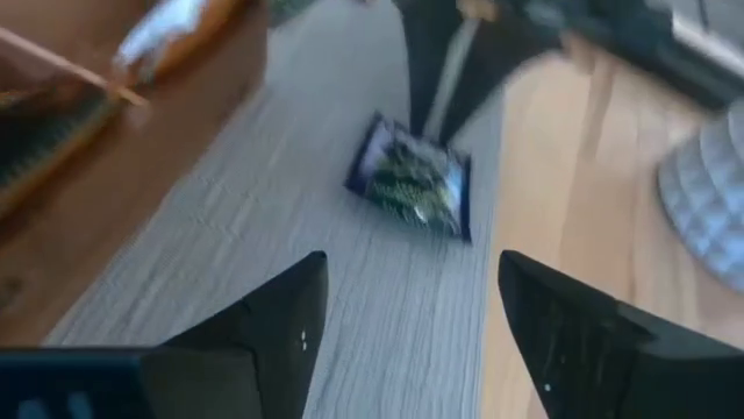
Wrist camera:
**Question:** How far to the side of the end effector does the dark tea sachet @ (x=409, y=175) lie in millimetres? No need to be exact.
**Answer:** Right: 10 mm

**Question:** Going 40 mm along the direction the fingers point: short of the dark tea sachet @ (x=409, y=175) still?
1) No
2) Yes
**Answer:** 2

